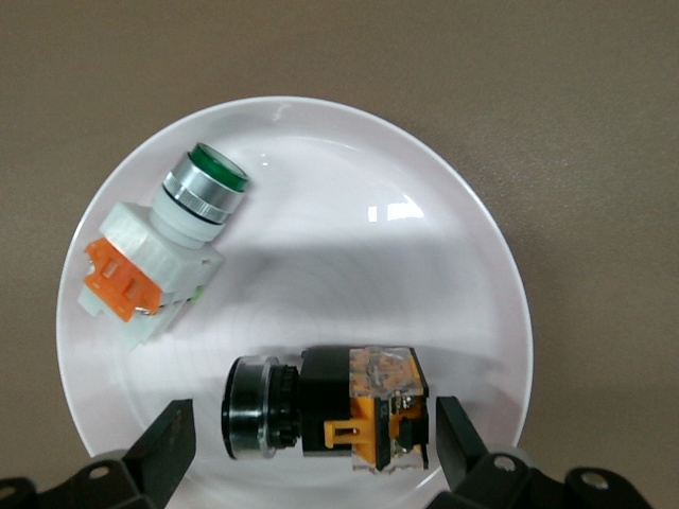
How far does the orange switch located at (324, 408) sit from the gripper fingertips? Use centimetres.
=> That's about 3 cm.
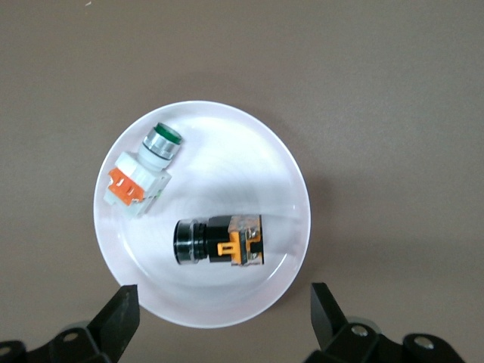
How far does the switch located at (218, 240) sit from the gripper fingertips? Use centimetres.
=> That's about 5 cm.
